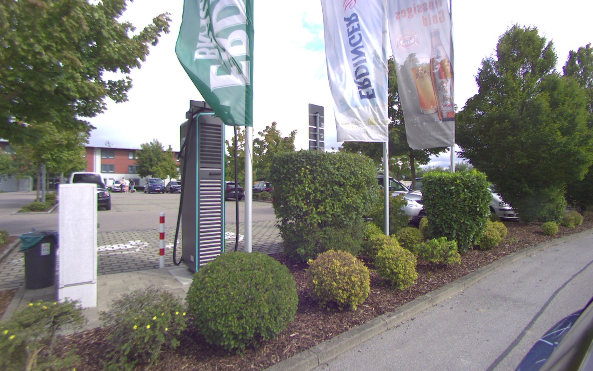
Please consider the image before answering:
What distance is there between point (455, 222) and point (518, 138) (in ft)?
14.9

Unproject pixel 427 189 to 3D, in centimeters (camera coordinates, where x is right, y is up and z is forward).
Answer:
(255, -7, 618)

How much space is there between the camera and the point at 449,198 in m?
5.80

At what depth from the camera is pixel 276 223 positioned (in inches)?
196

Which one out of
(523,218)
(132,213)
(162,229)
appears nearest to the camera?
(162,229)

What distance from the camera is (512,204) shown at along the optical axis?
9.75 m

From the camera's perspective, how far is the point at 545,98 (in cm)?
817

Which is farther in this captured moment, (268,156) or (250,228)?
(268,156)

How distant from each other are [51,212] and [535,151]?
721 inches

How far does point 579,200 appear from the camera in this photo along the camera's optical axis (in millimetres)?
12748

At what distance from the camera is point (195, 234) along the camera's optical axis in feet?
27.3

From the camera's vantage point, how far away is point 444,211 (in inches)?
231

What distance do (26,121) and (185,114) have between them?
20.2 feet

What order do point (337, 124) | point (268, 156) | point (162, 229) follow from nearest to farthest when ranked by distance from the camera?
point (162, 229) < point (337, 124) < point (268, 156)

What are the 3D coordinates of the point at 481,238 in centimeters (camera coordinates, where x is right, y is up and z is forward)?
(363, -100, 622)

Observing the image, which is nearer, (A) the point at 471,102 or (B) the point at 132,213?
(A) the point at 471,102

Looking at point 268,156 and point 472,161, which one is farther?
point 268,156

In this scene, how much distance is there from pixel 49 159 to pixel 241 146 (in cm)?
1462

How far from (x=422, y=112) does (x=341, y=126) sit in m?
3.47

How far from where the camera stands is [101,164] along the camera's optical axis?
64.0 meters

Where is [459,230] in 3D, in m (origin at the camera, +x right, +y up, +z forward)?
(3.01, -0.80, 5.86)

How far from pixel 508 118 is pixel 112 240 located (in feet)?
34.9

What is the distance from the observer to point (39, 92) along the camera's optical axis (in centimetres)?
696
